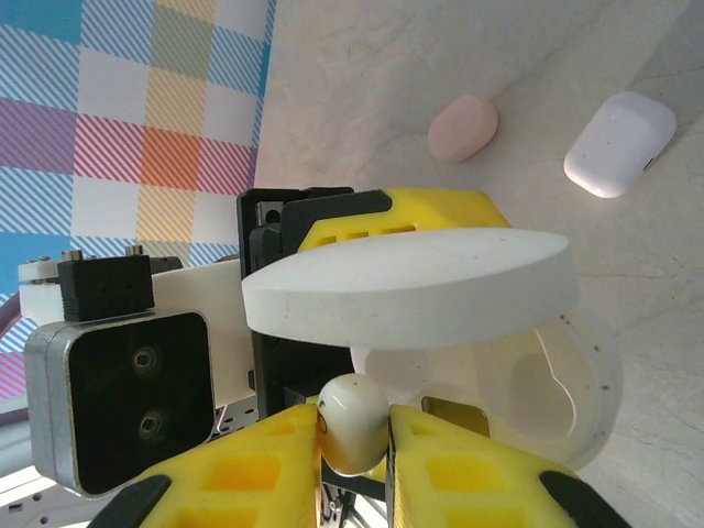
camera to the pink case located at (462, 127) distance pls
Use centimetres. Roughly is fine. Answer in a sentence.

The pink case located at (462, 127) sits about 34cm away.

Does point (464, 212) appear deeper in the image than the white case located at (619, 143)? (Y/N)

N

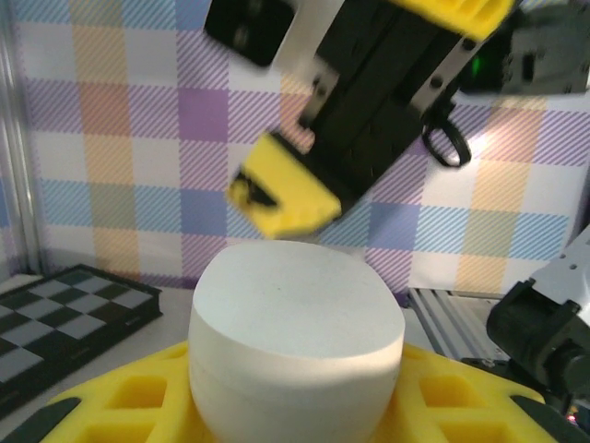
camera to the case located at (295, 332) distance pls
Use centimetres. Roughly is fine. Answer in a sentence.

The case located at (295, 332) sits about 5cm away.

Does point (221, 392) appear deeper in the image than point (550, 374)? (Y/N)

N

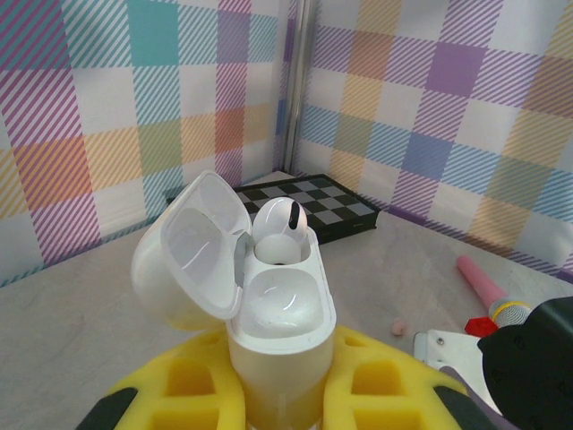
camera to the glossy white pebble-shaped charging case located at (282, 309) distance pls
Use centimetres. Roughly is fine. Answer in a sentence.

The glossy white pebble-shaped charging case located at (282, 309) sits about 7cm away.

Does the black-and-white chequered board located at (322, 204) appear deeper in the image than the pale stone-patterned tabletop located at (107, 296)? (Y/N)

Y

